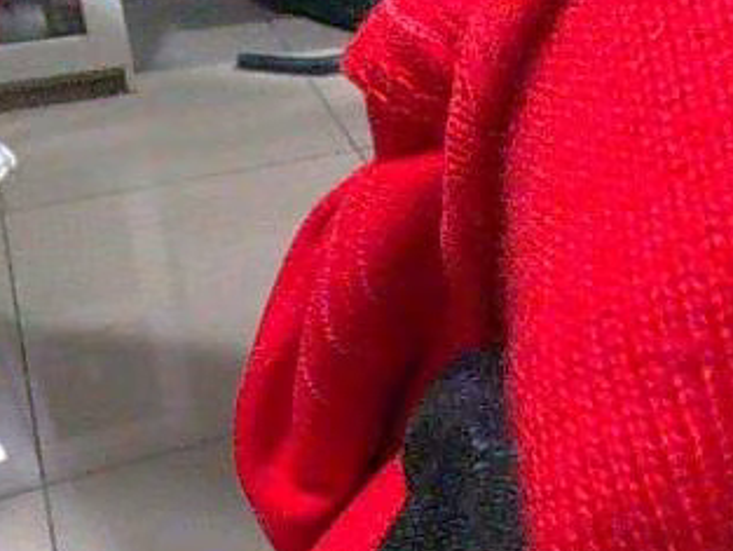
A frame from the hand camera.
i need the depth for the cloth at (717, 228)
2.1 inches
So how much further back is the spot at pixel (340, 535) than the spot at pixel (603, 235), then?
2.4 inches
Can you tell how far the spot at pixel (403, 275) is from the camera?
4.2 inches
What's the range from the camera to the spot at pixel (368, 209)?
4.2 inches
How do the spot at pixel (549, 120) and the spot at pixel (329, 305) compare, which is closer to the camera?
the spot at pixel (549, 120)
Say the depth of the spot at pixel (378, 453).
5.0 inches
